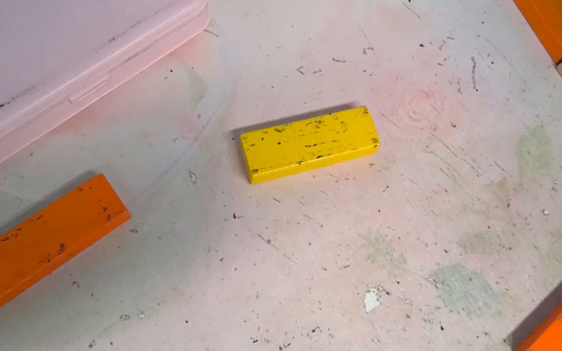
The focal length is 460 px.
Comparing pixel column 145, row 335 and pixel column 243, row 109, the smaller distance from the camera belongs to pixel column 145, row 335.
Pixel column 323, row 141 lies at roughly 298 millimetres from the camera.
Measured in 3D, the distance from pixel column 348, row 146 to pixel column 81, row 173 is 167 millimetres.
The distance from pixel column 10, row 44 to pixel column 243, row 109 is 140 millimetres.
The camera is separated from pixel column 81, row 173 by 291 millimetres.
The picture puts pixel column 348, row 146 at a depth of 298 millimetres.
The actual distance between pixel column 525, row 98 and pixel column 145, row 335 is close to 309 millimetres.
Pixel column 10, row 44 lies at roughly 281 millimetres from the camera.
